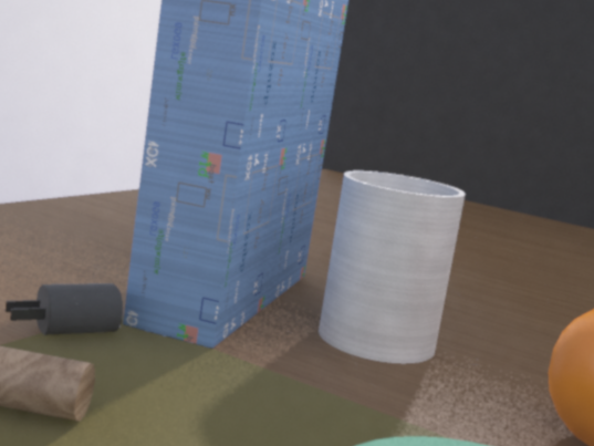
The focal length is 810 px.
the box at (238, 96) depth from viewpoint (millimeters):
430
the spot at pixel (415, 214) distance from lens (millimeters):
463
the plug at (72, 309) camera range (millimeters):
433
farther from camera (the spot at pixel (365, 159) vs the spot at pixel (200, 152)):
spot at pixel (365, 159)
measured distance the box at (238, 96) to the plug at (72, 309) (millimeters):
145
